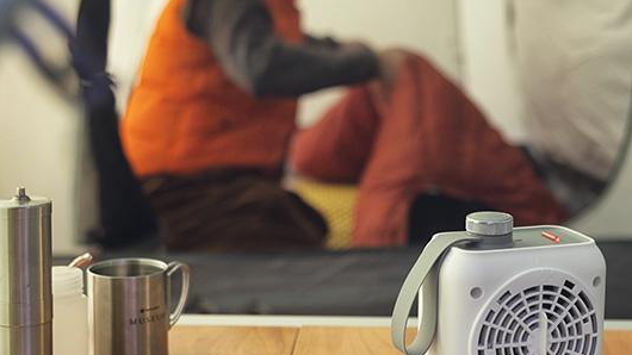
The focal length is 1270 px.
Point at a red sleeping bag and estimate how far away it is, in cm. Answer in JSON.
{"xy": [419, 155], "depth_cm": 323.7}
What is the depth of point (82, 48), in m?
3.119
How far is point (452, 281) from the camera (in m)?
1.575
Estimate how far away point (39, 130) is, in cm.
313.3
